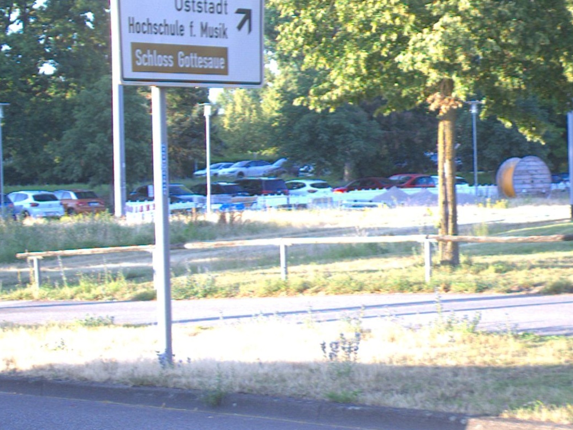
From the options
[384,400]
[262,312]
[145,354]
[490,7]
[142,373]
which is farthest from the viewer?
[490,7]

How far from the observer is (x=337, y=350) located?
16328 mm

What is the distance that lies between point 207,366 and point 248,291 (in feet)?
34.3

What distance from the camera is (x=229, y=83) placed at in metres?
15.6

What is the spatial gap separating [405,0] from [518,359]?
30.9 feet

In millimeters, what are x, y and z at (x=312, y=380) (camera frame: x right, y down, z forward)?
(192, 1219, 13877)

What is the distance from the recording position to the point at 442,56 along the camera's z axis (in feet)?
78.7

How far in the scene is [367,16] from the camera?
999 inches

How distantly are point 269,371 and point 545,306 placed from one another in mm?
6609

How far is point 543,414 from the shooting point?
11.4m

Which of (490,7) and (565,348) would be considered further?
(490,7)

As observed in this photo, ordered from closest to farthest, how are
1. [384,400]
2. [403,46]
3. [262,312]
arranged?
[384,400]
[262,312]
[403,46]

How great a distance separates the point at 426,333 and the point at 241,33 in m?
3.59

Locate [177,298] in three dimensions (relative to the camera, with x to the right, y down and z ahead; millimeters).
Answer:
(-1490, 1120, 25537)

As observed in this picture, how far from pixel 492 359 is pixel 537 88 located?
1008cm

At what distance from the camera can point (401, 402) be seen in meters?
12.4

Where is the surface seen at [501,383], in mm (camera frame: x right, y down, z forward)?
(1589, 1234, 13775)

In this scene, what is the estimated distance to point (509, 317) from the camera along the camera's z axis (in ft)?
62.4

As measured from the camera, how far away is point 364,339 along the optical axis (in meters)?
17.5

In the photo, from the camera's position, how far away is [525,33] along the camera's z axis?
24158 mm

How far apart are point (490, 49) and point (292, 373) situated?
1023 cm
